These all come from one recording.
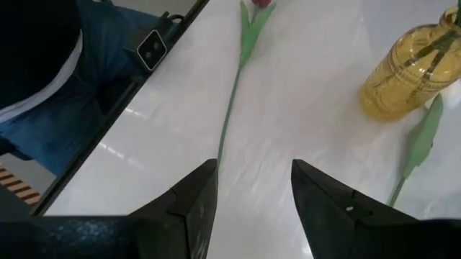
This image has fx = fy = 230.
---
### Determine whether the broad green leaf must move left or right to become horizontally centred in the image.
left

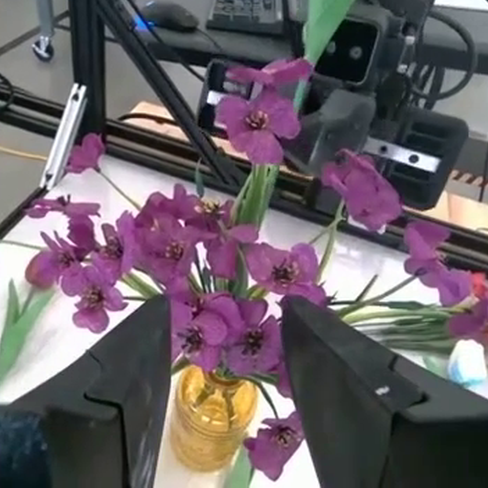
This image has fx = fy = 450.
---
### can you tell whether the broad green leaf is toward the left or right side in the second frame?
left

